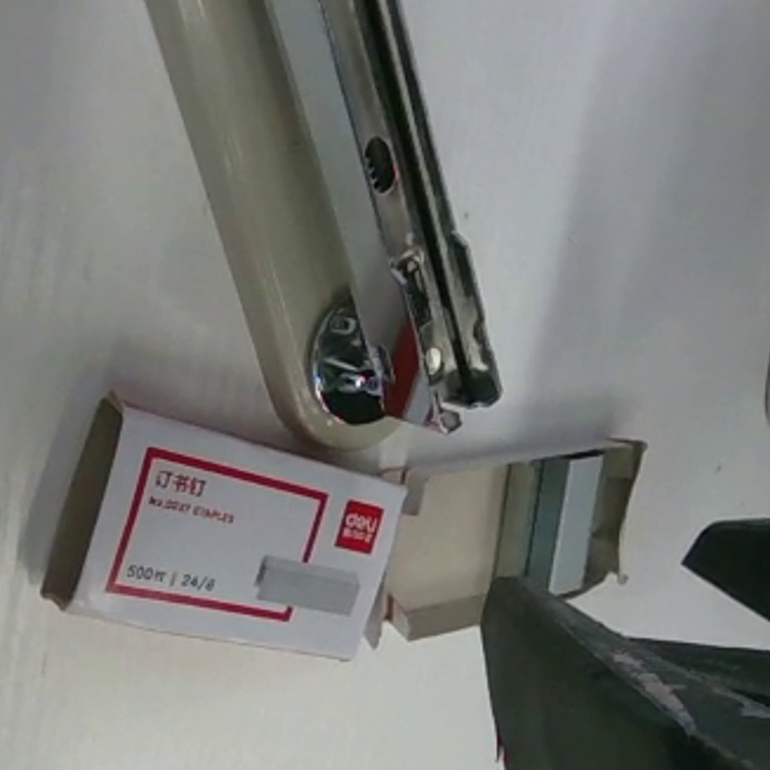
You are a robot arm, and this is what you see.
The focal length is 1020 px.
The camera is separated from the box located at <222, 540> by 0.190 m.
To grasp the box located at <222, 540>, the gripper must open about 0.037 m.
